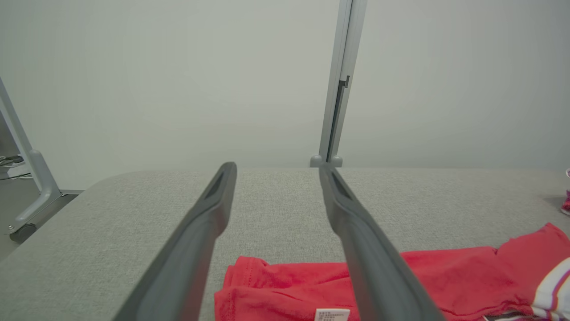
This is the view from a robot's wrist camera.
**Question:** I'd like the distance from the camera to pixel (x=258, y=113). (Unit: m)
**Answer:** 0.689

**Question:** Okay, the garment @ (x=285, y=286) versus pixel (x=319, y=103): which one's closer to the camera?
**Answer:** garment @ (x=285, y=286)

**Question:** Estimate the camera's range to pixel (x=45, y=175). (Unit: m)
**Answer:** 0.780

